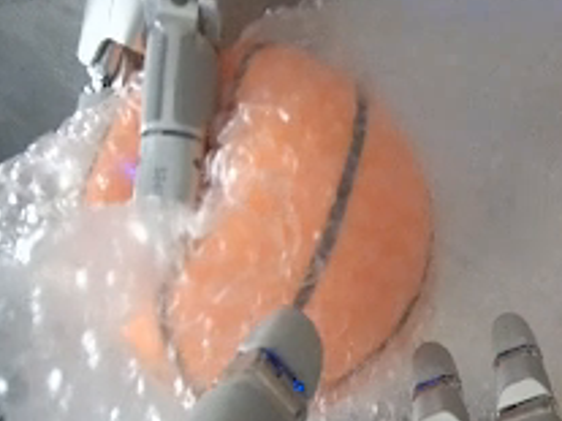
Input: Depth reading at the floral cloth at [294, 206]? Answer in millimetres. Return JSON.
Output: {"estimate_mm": null}
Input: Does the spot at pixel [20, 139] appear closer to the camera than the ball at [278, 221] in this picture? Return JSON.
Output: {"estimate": false}
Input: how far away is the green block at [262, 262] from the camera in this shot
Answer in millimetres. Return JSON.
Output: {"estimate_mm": null}
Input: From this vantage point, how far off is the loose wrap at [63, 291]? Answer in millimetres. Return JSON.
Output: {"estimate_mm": 198}
